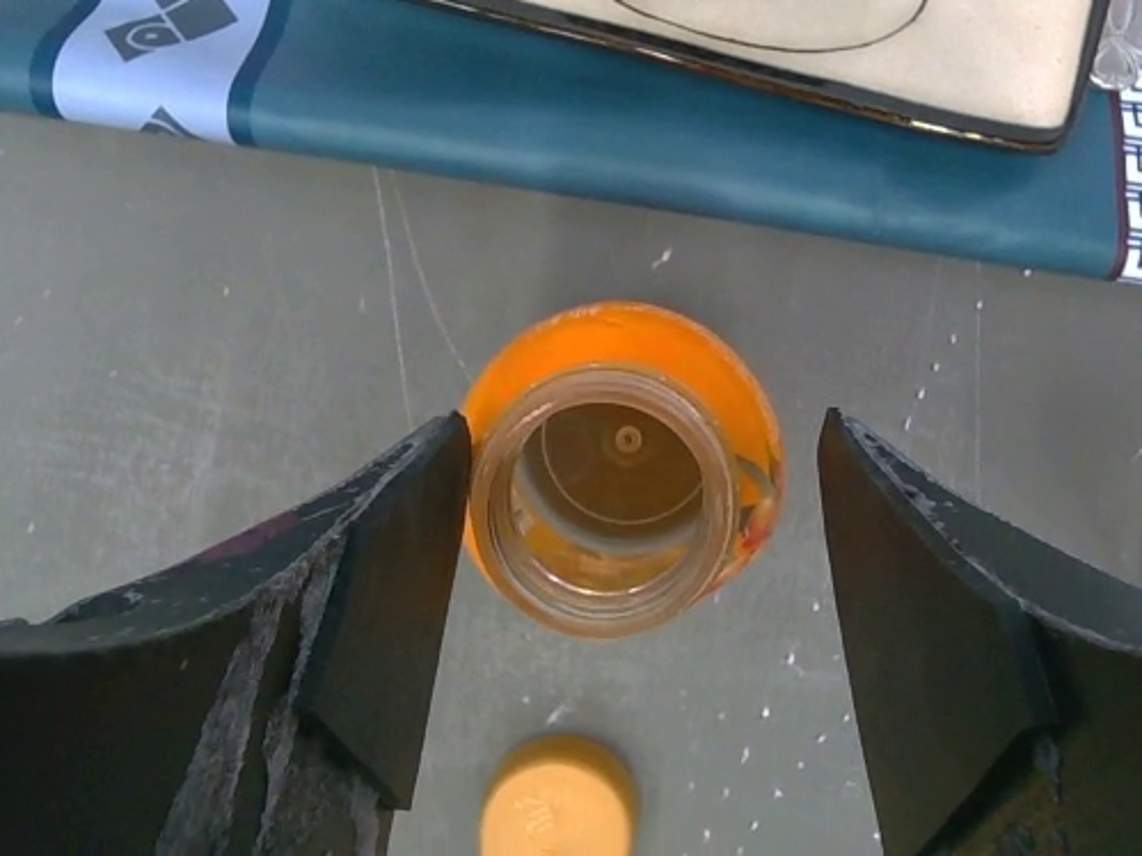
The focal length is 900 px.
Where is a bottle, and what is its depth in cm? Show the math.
Position in the image: (630, 461)
Endpoints: (473, 472), (782, 467)
Size in the image = sqrt((782 - 473)^2 + (472 - 467)^2) = 309 px
Actual size ≈ 4.9 cm
Depth = focal length * actual size / size in the image = 900 * 4.9 / 309 = 14.3 cm
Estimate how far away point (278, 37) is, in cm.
23.6
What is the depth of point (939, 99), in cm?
22.5
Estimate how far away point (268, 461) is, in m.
0.237
